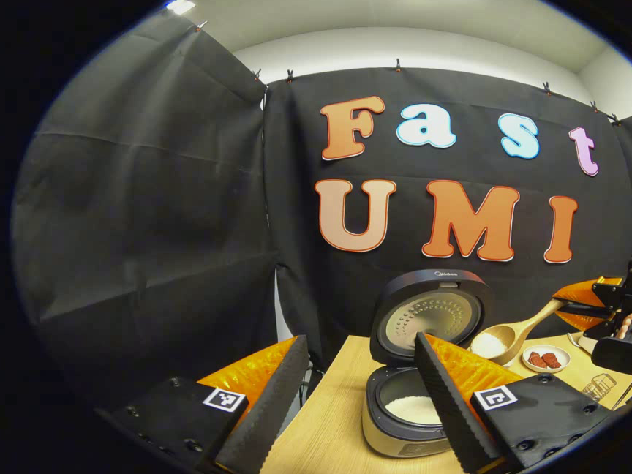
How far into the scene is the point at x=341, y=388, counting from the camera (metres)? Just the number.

0.504

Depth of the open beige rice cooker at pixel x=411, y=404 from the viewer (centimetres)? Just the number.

34.2

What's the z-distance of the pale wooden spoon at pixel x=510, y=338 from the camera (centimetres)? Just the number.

21.3

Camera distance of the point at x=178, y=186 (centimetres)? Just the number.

57.9

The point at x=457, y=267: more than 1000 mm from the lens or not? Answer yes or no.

No.

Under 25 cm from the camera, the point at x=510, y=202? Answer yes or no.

No.

